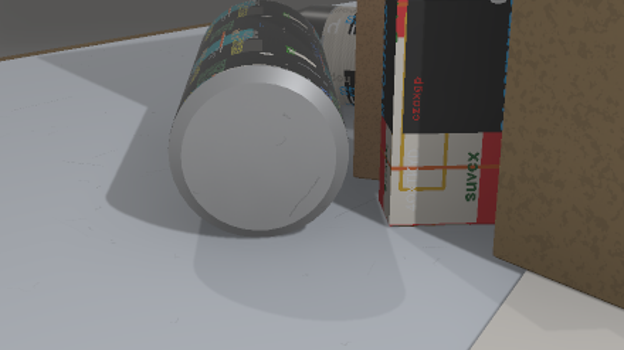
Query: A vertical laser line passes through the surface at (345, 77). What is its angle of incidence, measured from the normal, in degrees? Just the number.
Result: 78
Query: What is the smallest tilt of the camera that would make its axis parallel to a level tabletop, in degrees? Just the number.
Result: 19
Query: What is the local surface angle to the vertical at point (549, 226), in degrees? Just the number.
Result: 0
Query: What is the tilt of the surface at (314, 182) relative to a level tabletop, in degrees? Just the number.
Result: 90
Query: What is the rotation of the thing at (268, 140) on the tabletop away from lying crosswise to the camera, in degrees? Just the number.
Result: 87
